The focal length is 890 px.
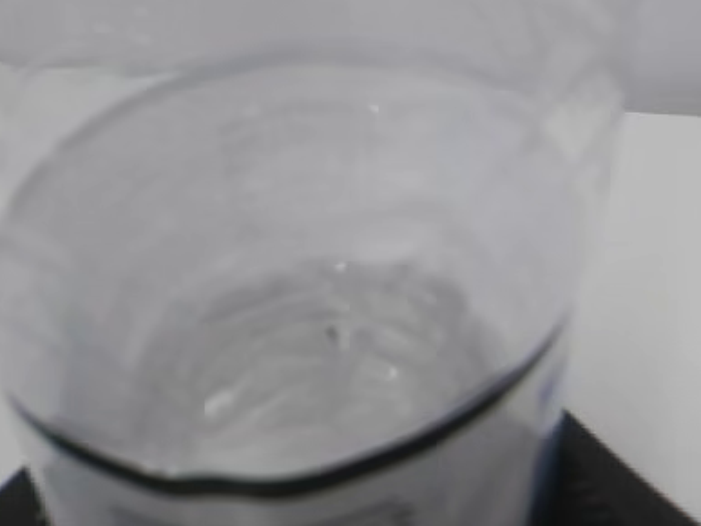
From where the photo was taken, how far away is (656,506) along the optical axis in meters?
0.089

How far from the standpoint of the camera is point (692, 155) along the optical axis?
1.103 feet

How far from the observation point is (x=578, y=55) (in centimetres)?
38.4

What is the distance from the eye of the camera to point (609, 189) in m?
0.324

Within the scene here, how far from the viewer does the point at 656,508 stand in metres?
0.089

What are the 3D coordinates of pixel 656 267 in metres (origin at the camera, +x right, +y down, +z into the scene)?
(0.096, 0.001, 0.282)

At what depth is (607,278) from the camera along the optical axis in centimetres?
28.0

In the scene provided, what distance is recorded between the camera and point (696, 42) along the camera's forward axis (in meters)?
0.366

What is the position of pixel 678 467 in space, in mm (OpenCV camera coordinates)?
(78, 49, 215)

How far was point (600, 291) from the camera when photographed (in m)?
0.275

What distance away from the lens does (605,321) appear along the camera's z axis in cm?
26.2
